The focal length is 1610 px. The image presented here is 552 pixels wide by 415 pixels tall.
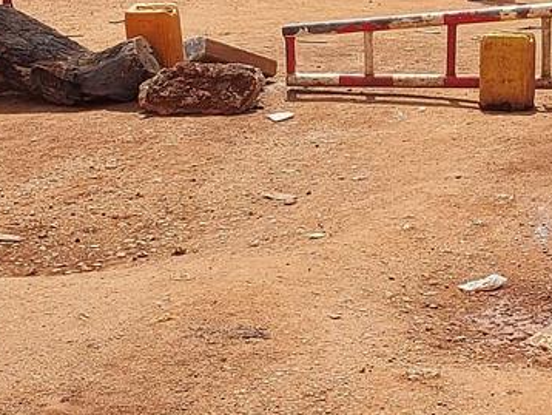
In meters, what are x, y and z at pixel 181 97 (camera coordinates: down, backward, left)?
(-0.62, -9.14, 0.54)

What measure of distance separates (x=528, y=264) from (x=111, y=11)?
8185mm

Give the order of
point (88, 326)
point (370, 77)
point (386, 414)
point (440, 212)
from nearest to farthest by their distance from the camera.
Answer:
point (386, 414)
point (88, 326)
point (440, 212)
point (370, 77)

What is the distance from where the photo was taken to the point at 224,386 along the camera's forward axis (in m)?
5.25

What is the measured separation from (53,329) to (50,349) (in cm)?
21

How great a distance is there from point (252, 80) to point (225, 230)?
2227 millimetres

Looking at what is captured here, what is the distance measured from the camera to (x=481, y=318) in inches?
230

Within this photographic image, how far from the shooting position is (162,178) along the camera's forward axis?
7968mm

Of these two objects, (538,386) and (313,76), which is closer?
(538,386)

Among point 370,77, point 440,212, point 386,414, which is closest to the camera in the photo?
point 386,414

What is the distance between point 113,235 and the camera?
7.19 m

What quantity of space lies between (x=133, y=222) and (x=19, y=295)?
1.12 m

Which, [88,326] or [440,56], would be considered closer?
[88,326]

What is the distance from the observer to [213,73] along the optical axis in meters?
9.14

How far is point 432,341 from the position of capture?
18.4 feet

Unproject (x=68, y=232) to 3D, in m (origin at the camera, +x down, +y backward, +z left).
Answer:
(0.11, -7.27, 0.94)

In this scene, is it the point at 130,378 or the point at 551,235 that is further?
the point at 551,235

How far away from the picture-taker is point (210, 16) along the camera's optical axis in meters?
13.5

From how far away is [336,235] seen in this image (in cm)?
686

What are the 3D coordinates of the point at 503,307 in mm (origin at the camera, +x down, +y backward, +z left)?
(369, -5931, -839)

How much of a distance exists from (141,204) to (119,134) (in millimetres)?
1285

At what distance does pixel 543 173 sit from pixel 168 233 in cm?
176

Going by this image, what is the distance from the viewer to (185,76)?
30.0ft
